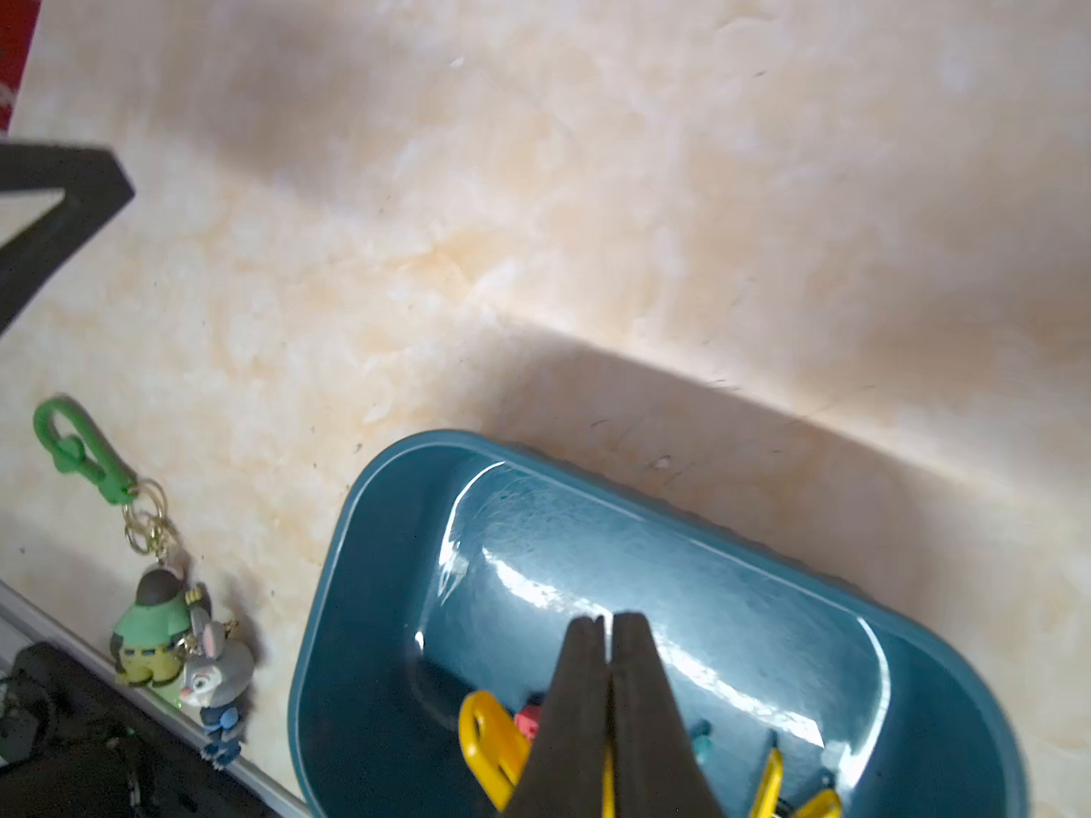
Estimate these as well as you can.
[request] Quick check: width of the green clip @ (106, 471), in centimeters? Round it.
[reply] 3 centimeters
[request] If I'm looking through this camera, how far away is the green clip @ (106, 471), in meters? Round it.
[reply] 0.30 meters
